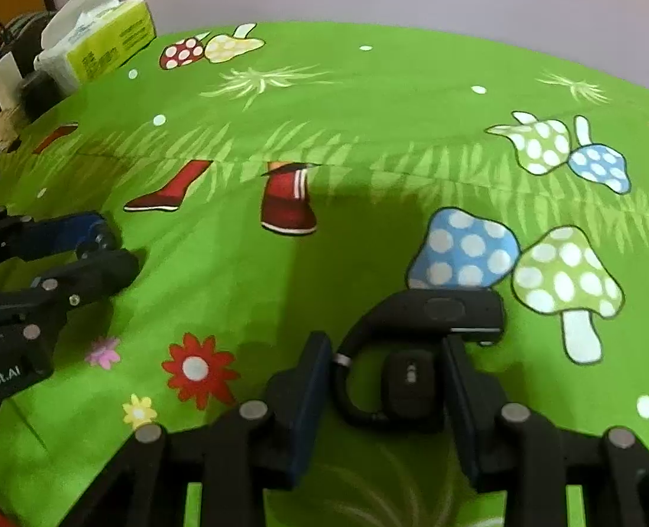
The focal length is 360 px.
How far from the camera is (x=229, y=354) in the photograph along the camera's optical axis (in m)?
0.135

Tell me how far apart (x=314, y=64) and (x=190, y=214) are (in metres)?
0.167

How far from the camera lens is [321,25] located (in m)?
0.310

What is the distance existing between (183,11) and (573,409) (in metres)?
0.496

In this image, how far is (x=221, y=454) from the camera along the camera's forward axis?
6.8cm

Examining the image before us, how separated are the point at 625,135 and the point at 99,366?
1.146 feet

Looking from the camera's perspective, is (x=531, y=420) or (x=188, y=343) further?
(x=188, y=343)

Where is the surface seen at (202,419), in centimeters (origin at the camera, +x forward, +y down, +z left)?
(12.1, 5.7, 4.7)

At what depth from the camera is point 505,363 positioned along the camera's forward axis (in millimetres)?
118

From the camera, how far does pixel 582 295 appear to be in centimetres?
12.7

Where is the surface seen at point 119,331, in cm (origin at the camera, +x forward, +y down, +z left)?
(14.6, 3.1, 9.5)

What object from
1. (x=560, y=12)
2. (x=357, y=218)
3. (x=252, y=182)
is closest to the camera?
(x=357, y=218)

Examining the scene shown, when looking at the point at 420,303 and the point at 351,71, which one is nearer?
the point at 420,303

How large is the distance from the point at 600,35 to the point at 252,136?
0.332 meters

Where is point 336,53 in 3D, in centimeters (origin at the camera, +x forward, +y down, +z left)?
(26.9, -17.5, -0.4)

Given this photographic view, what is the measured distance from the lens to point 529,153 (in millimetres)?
178

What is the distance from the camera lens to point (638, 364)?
0.343 ft

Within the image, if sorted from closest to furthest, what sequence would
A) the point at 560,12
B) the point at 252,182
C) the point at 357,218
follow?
the point at 357,218 → the point at 252,182 → the point at 560,12

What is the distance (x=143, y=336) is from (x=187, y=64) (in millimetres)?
278

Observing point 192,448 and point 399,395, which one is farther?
point 399,395

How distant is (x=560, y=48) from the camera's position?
250 mm

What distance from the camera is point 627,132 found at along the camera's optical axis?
0.186 meters

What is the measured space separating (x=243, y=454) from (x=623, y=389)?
13.8cm
